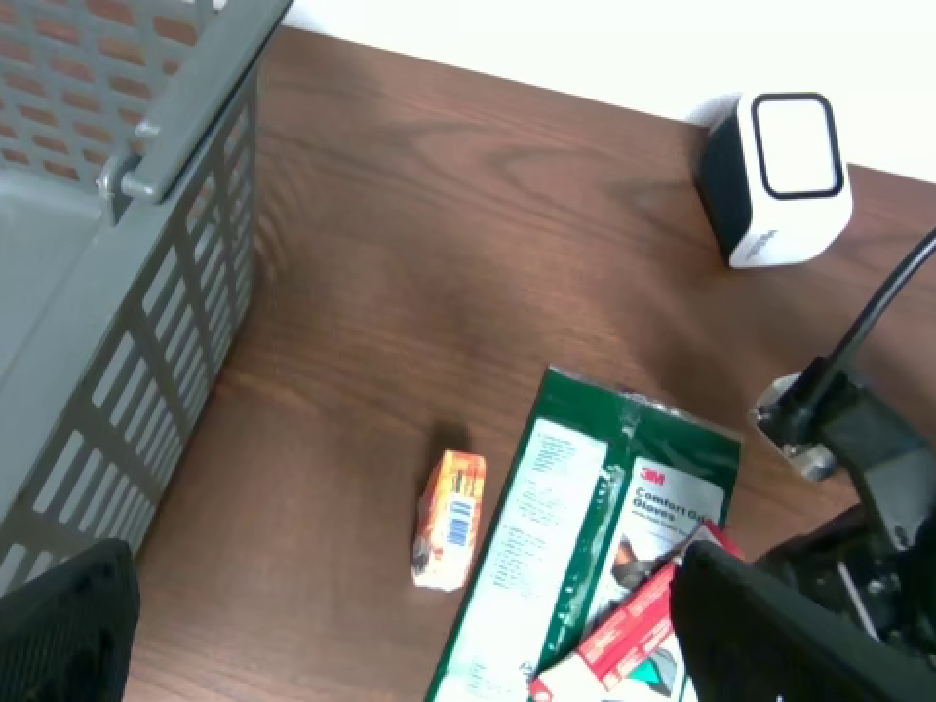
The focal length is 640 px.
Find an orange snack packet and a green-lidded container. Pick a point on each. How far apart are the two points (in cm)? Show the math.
Orange snack packet: pixel (449, 506), depth ≈ 36.3 cm
Green-lidded container: pixel (623, 474), depth ≈ 41.6 cm
Difference across the image ≈ 11.9 cm
Depth difference = 41.6 - 36.3 = 5.3 cm
Total distance = sqrt(difference across the image^2 + depth difference^2) = sqrt(11.9^2 + 5.3^2) = 13.0 cm
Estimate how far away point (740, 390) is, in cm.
47.5
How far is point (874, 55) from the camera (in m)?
0.498
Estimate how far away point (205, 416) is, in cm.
42.2
